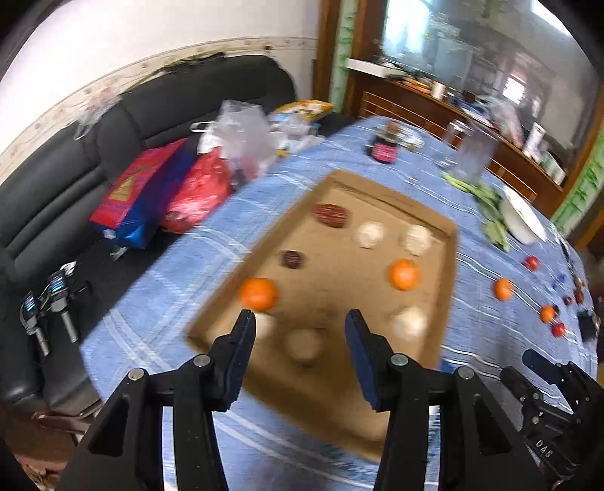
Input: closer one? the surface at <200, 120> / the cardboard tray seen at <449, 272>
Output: The cardboard tray seen at <449, 272>
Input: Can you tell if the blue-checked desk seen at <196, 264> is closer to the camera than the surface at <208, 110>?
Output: Yes
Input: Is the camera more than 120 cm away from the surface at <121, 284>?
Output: No
